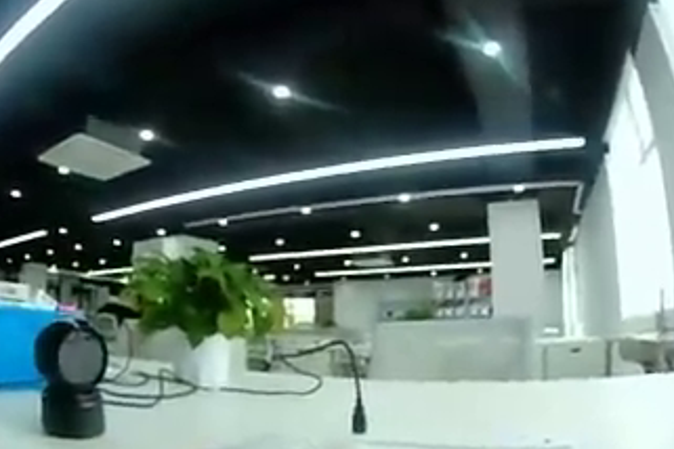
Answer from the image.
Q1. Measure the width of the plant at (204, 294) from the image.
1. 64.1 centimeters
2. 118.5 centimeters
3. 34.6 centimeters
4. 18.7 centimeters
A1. 4

